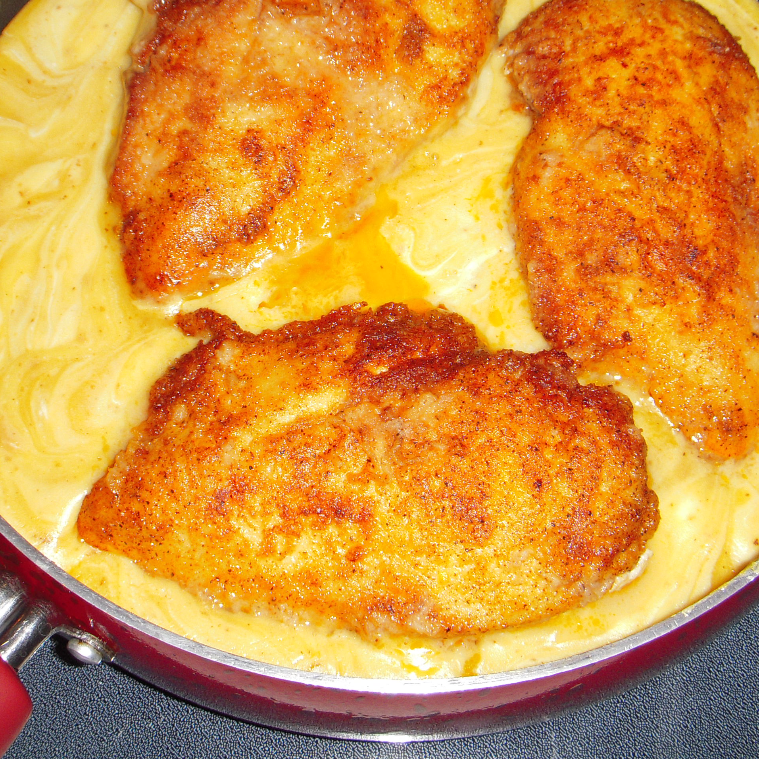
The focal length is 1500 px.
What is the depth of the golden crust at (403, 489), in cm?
42.4
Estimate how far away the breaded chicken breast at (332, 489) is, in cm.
42.4
